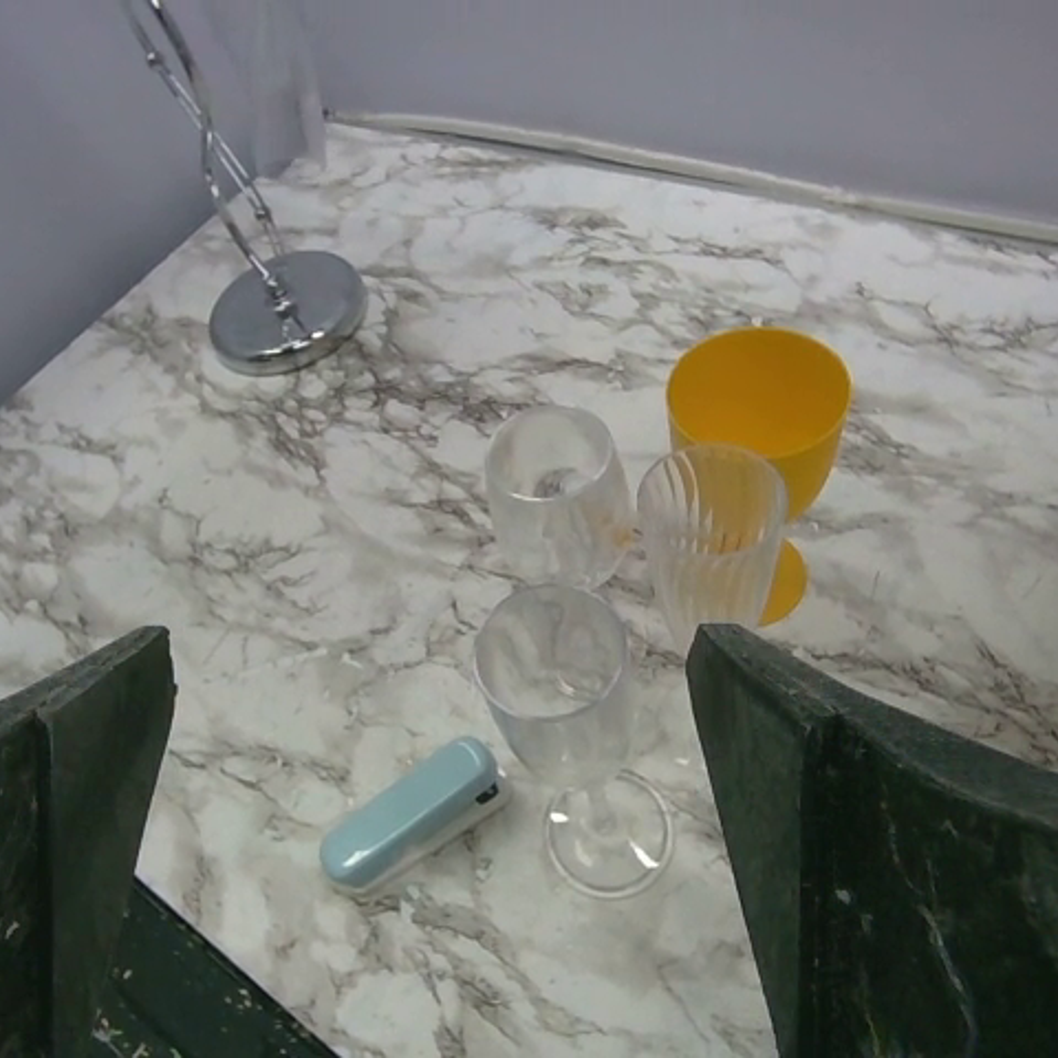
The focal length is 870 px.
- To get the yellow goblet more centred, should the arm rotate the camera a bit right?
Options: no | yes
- yes
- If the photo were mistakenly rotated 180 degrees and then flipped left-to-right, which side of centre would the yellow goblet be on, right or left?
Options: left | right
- right
